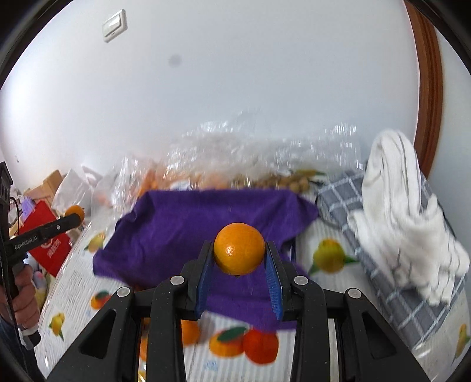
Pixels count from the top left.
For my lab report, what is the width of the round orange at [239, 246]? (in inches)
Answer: 1.3 in
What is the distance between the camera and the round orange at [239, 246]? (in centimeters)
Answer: 10.7 cm
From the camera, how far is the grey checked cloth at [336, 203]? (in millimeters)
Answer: 271 mm
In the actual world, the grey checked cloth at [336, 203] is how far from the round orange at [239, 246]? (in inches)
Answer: 9.1 in
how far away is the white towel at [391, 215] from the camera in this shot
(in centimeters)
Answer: 18.2 cm
